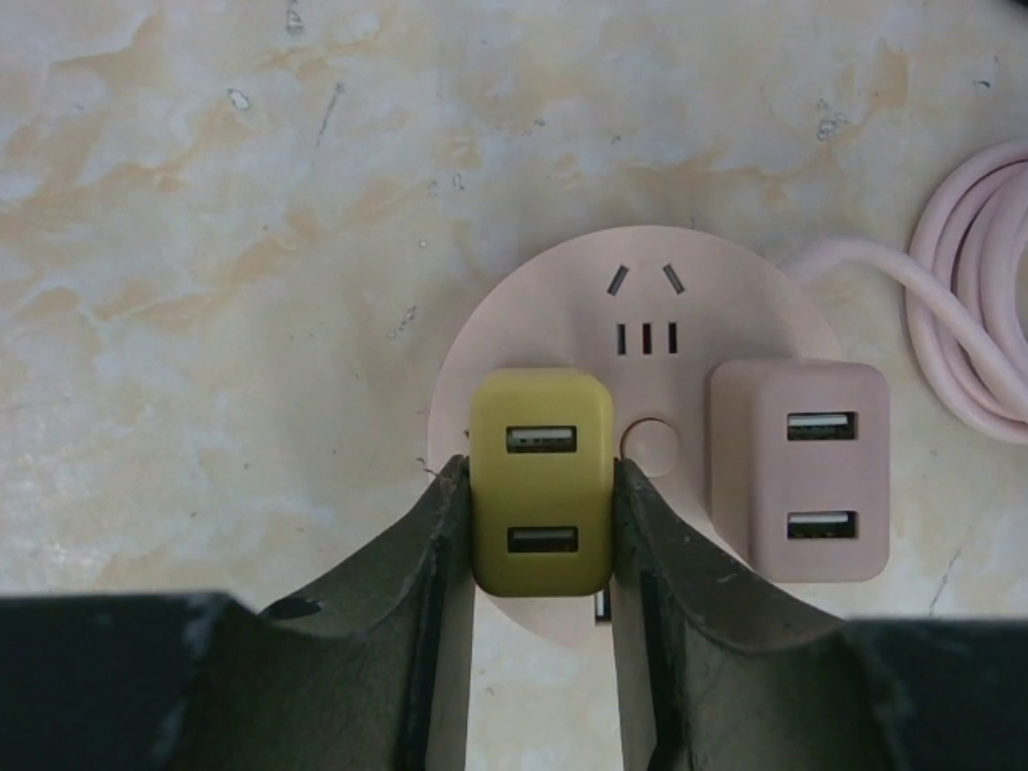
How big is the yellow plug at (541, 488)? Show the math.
Actual size ~ 4.0 cm
Endpoints: (541, 370), (541, 595)
Size in pixels = 595 - 370 = 225 px
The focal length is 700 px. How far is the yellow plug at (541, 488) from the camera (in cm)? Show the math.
Depth = focal length * actual size / size in pixels = 700 * 4.0 / 225 = 12.4 cm
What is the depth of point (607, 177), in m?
0.196
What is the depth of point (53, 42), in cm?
16.4
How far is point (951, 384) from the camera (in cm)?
22.7
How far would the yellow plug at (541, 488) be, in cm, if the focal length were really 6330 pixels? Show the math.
Depth = focal length * actual size / size in pixels = 6330 * 4.0 / 225 = 112.5 cm
